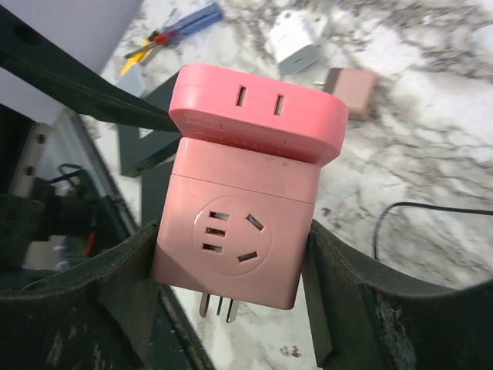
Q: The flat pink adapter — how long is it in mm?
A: The real-world length of the flat pink adapter comes to approximately 60 mm.
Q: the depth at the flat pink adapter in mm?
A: Measured from the camera, the flat pink adapter is 97 mm away.
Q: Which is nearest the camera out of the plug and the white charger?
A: Of the plug and the white charger, the camera is closer to the plug.
